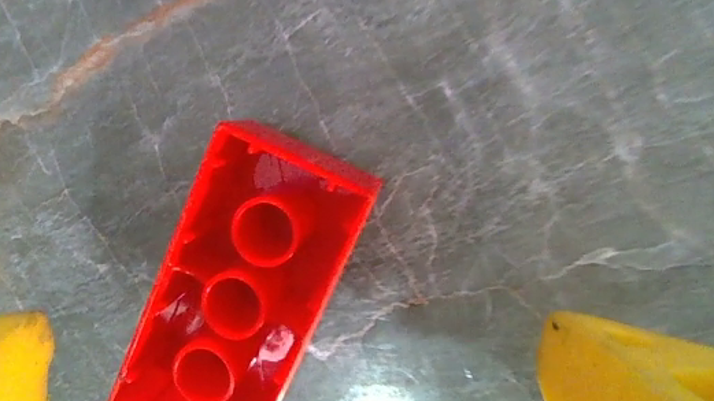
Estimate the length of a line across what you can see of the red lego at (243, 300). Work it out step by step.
Actual span ~ 3.1 cm
Endpoints: (163, 263), (312, 332)
Span in pixels = sqrt((312 - 163)**2 + (332 - 263)**2) = 164 px
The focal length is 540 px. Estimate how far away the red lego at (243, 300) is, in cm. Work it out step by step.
Depth = focal length * actual span / span in pixels = 540 * 3.1 / 164 = 10.2 cm
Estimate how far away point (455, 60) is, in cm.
11.0
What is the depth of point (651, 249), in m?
0.10
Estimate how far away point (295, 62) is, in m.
0.12
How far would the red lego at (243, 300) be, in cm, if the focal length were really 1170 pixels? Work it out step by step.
Depth = focal length * actual span / span in pixels = 1170 * 3.1 / 164 = 22.1 cm
